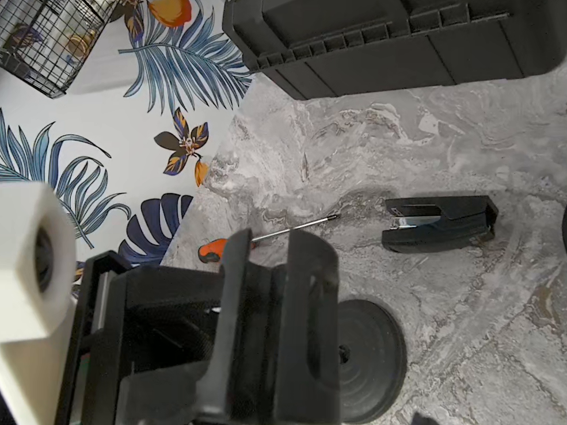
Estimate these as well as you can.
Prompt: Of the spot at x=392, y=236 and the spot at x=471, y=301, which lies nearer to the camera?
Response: The nearer one is the spot at x=471, y=301.

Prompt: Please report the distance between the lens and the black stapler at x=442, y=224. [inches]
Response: I'd say 13.8 inches.

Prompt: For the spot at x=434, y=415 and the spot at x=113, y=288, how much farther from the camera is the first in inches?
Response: Estimated 5.8 inches.

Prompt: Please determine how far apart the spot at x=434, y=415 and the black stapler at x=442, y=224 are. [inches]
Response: Looks like 6.0 inches.

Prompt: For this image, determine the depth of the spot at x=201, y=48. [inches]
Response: I'd say 32.8 inches.

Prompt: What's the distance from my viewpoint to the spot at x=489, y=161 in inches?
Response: 14.8 inches.

